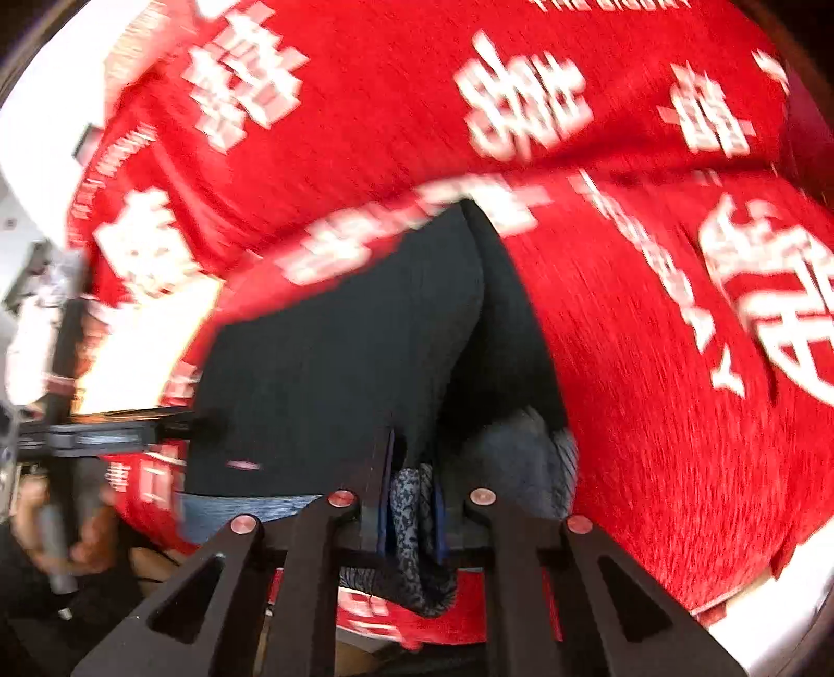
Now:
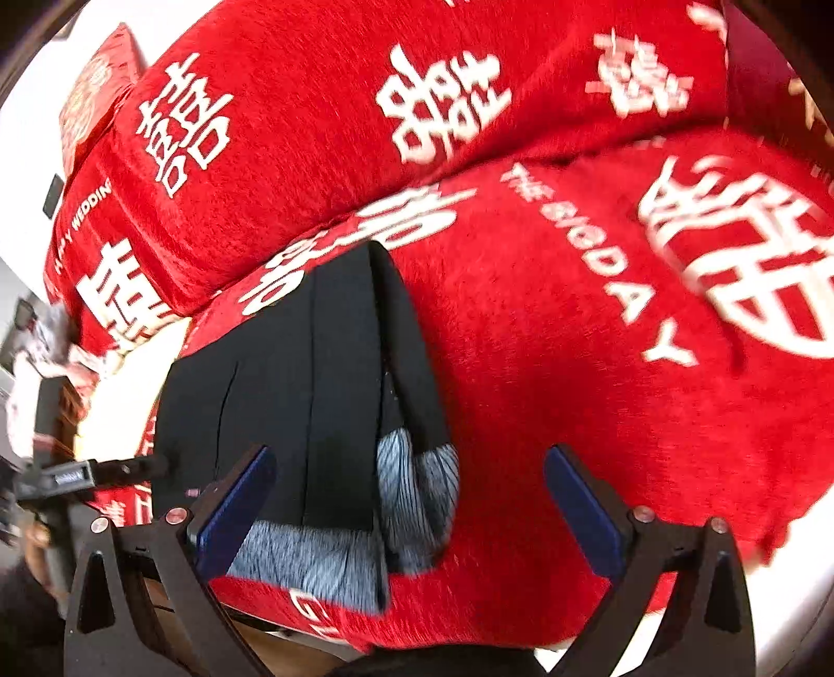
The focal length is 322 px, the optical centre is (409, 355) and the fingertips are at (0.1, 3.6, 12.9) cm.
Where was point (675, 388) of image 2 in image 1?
[732, 414]
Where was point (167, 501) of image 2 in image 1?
[206, 473]
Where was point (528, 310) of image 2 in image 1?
[615, 322]
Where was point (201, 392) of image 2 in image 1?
[262, 360]
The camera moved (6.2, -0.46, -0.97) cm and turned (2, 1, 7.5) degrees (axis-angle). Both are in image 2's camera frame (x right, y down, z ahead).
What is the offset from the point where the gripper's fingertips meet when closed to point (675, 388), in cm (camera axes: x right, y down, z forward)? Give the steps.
Match in image 1: (732, 414)
Lens distortion: too large to triangulate
Estimated depth ≈ 14.3 cm
Right of the camera ≈ 15.9 cm
Down from the camera ≈ 1.9 cm
Offset = (right, down, depth) − fingertips = (15.9, 1.9, 14.3) − (0.1, 3.6, 12.9) = (15.8, -1.7, 1.4) cm
Between the fingers? no
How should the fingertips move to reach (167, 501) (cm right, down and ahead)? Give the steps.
Match in image 1: (206, 473)
Lens distortion: too large to triangulate
Estimated depth ≈ 18.3 cm
Right of the camera ≈ -19.3 cm
Down from the camera ≈ 11.7 cm
Offset = (right, down, depth) − fingertips = (-19.3, 11.7, 18.3) − (0.1, 3.6, 12.9) = (-19.4, 8.1, 5.4) cm
Between the fingers? no
